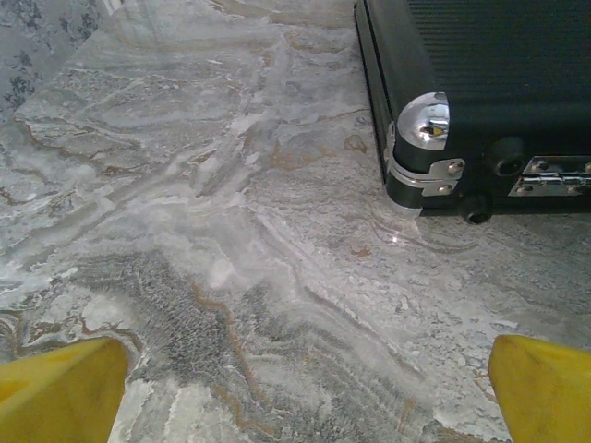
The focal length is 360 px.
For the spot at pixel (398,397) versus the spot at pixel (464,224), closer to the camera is the spot at pixel (398,397).
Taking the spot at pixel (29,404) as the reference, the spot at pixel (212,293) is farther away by four inches.
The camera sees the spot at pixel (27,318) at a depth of six inches.
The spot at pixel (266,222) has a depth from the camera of seven inches.
